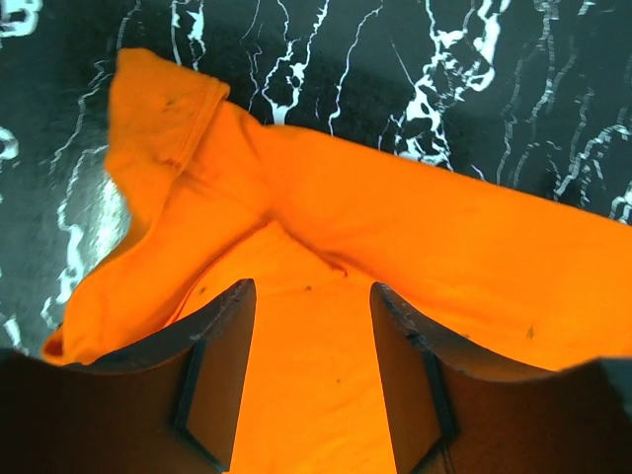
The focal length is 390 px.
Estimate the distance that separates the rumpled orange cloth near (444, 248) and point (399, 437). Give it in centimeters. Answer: ~21.8 cm
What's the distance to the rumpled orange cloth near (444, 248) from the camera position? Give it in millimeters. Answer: ~298 mm
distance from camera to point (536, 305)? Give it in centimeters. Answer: ~33.5 cm
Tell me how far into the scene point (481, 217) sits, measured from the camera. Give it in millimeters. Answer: ~298 mm
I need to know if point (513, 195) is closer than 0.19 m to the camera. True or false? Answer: False
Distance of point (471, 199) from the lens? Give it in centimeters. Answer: ~29.2 cm
